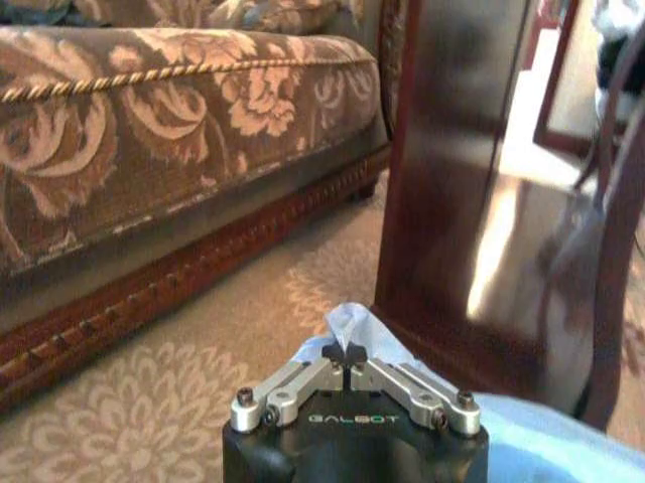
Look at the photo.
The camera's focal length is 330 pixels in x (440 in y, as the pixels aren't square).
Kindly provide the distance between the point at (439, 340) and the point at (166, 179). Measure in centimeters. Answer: 57.7 centimeters
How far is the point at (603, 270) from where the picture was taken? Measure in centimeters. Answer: 47.8 centimeters
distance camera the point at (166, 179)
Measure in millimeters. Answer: 547 millimeters
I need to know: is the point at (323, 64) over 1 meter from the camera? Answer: no
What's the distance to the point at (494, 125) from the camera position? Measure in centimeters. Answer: 124.5 centimeters
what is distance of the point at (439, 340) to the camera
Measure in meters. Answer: 0.694 meters
